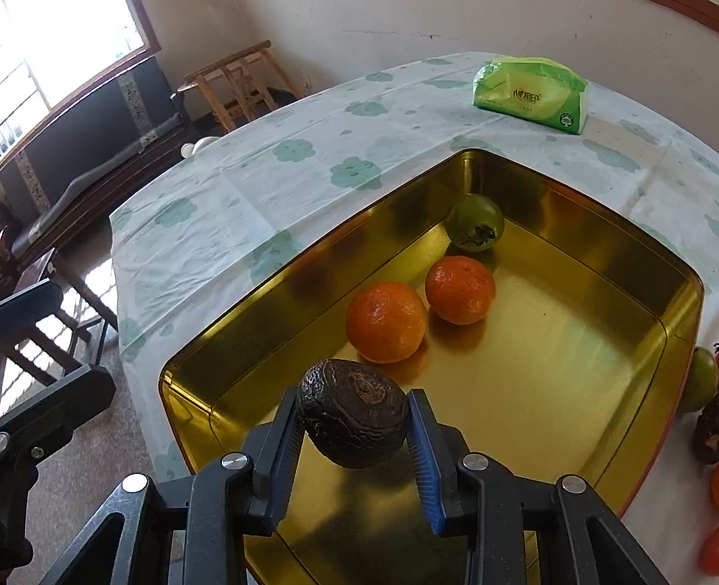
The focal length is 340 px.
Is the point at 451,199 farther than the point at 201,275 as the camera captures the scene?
No

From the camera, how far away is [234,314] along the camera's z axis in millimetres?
154

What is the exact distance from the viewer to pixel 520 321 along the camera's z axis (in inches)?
6.84

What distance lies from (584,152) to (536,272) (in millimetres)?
196

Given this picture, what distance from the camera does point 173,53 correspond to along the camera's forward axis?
5.914ft

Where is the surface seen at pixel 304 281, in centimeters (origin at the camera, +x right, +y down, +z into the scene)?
(-2.9, -0.6, 17.6)

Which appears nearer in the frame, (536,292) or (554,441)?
(554,441)

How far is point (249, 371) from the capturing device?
18.3cm

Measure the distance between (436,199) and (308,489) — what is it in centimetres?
18.5

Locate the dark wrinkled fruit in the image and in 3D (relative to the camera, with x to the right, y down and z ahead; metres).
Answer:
[351,412], at (-0.002, 0.037, 0.100)

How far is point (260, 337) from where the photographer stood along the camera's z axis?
6.92 inches

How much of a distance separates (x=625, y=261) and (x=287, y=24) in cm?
215.3

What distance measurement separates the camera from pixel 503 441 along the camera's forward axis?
0.451 ft

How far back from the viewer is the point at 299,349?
189mm

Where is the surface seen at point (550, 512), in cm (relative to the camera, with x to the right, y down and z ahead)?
(4.6, 5.2, 5.8)

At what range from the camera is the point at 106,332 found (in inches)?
43.99

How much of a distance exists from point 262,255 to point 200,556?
22.0cm

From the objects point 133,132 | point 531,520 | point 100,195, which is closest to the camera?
point 531,520

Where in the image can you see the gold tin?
[681, 288]
